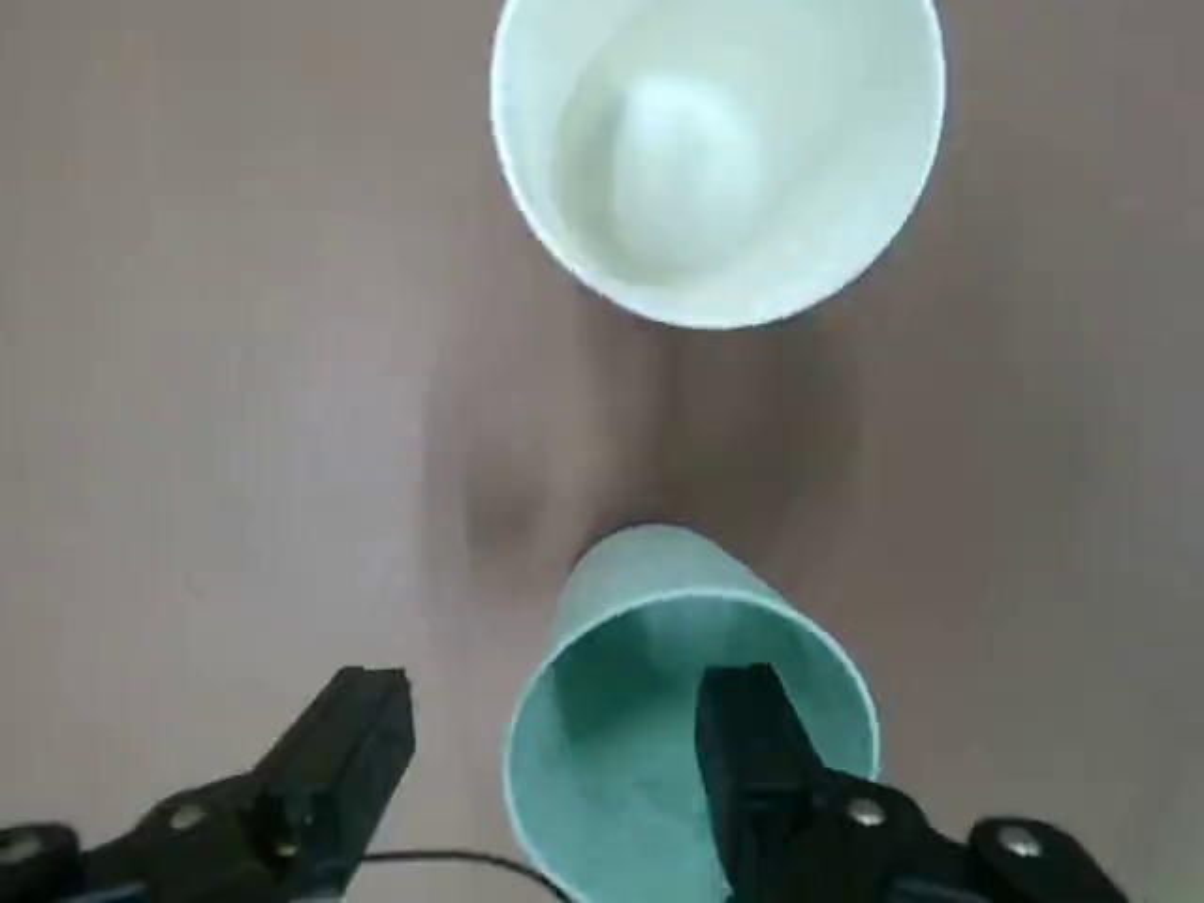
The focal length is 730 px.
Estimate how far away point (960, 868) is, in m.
0.09
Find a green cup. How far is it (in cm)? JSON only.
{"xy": [612, 700], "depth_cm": 21.1}
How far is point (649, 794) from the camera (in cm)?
18.3
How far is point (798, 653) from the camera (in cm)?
18.4
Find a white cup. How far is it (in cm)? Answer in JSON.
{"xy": [717, 158], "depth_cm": 19.9}
